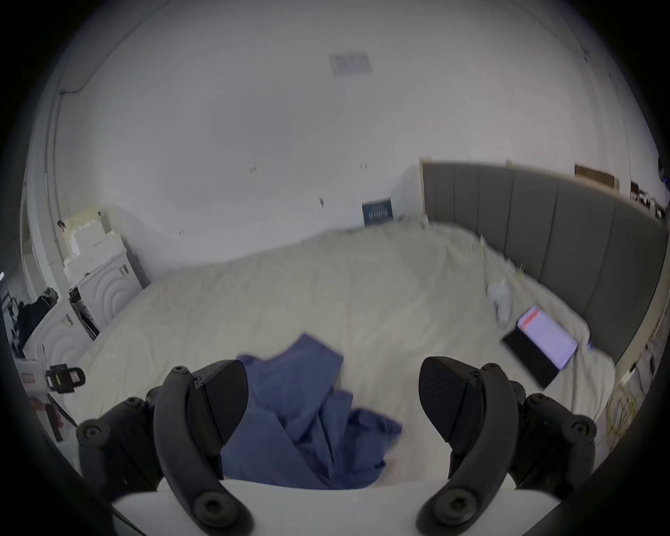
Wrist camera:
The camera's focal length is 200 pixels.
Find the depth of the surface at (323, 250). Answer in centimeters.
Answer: About 90 centimeters.
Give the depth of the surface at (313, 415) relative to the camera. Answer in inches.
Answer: About 10 inches.
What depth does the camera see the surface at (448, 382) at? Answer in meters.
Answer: About 0.07 meters.
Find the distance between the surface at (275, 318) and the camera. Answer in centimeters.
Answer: About 53 centimeters.
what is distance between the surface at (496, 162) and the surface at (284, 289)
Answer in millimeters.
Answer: About 1619 millimeters.
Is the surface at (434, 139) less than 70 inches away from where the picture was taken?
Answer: Yes.
